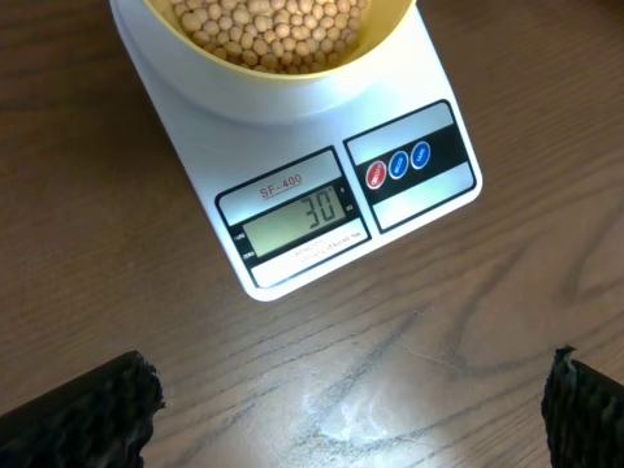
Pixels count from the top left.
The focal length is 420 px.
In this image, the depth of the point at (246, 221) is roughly 219 millimetres.
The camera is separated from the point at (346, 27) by 202 millimetres.
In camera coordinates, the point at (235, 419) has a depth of 236 millimetres.
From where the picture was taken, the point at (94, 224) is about 228 millimetres away.
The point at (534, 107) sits 265 millimetres from the camera.
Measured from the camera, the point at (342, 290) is 245 millimetres away.
